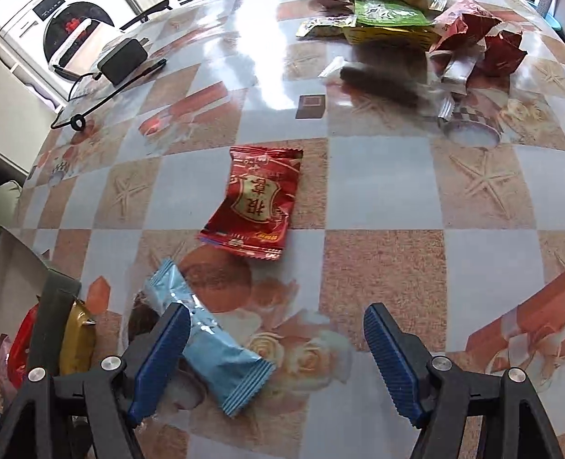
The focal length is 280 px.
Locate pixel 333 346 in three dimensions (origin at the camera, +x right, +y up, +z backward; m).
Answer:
(0.025, -0.057, -0.128)

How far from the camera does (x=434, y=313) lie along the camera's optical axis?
0.12m

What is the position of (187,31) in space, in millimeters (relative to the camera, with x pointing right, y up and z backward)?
(-132, 278, -308)

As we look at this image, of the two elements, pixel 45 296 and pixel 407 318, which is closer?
pixel 407 318

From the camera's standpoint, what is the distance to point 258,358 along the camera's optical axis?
4.90 inches

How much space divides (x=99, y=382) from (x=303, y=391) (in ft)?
0.32

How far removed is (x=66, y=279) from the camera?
174 millimetres

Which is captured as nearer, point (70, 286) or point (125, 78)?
point (70, 286)

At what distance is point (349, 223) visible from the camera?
0.15m

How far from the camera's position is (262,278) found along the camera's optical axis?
0.15 metres

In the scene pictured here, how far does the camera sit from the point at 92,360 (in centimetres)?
16.0

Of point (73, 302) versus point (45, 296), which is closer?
point (45, 296)

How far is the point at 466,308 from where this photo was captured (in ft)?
0.38

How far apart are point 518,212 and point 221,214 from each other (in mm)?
173

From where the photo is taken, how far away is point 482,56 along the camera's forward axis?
6.18 inches

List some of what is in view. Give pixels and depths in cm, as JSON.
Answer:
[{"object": "red packet", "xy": [256, 203], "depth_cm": 15.0}]

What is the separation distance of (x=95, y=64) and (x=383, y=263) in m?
0.59

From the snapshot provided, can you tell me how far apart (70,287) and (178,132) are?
0.16m
